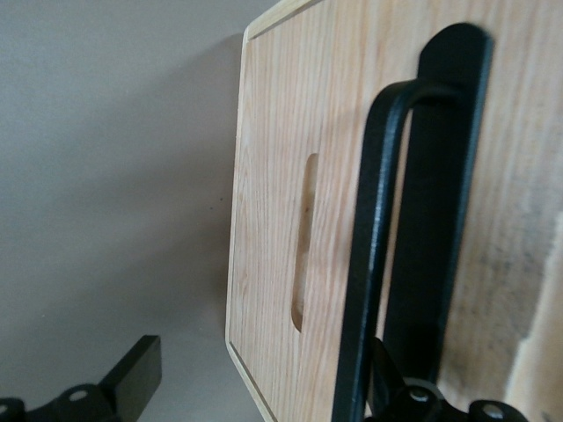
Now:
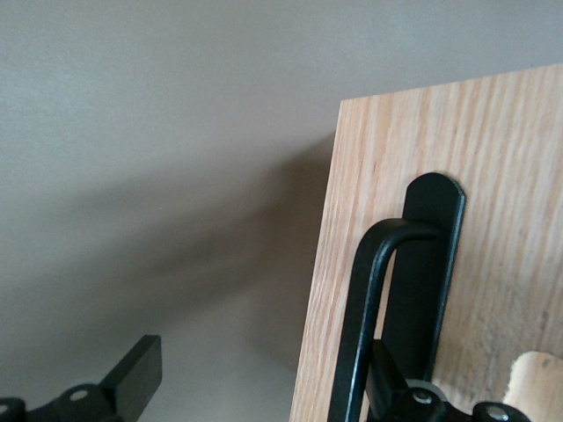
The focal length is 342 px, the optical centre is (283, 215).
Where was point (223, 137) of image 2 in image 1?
[52, 51]
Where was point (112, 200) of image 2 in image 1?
out of view
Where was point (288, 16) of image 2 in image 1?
out of view
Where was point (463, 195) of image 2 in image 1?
moved
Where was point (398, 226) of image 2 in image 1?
moved
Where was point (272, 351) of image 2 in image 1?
[178, 319]
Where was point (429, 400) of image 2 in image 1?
on the gripper
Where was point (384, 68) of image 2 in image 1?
out of view
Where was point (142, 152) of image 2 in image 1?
out of view
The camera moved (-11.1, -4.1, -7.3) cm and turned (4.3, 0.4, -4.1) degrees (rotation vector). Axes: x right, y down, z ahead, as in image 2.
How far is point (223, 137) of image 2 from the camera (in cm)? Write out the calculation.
Match in image 1: (52, 51)
Lens distortion: small
Corrected for the turn = (52, 51) rotated by (-4.3, -0.4, 4.1) degrees = (67, 65)
Disparity in x = 67 − 223 = -156 px
Pixels from centre = 67 − 283 = -216 px
Depth = (focal length × move right − pixels from centre × move ahead) / disparity = (342 × (-11.1) − (-216) × (-7.3)) / (-156) = (-3796.2 − 1576.8) / (-156) = -5373 / (-156) = 34.4 cm
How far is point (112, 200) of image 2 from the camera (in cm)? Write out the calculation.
Match in image 1: out of view, so can't triangulate
Estimated depth ≈ 31.1 cm
